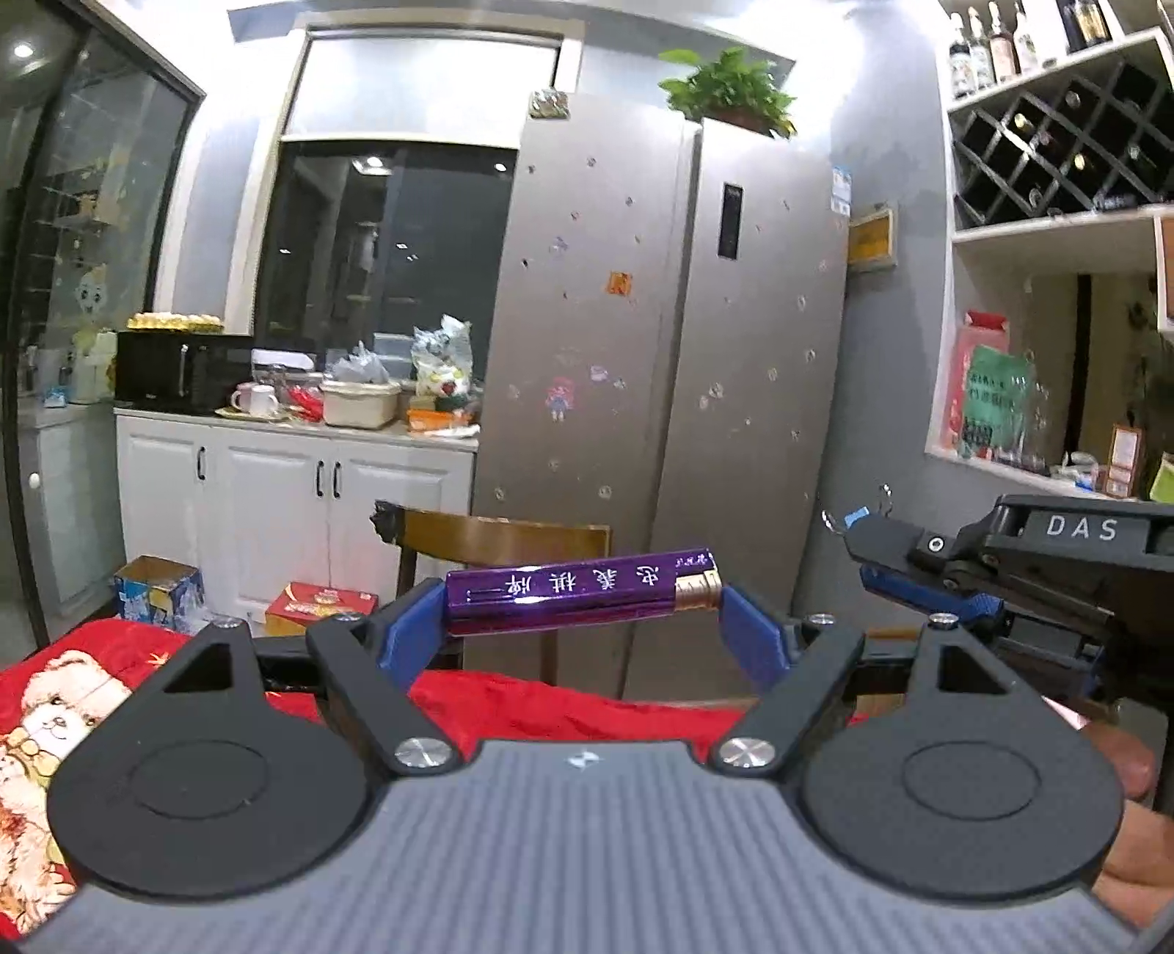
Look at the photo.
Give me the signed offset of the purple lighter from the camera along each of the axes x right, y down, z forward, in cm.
(2.0, 3.4, 15.2)
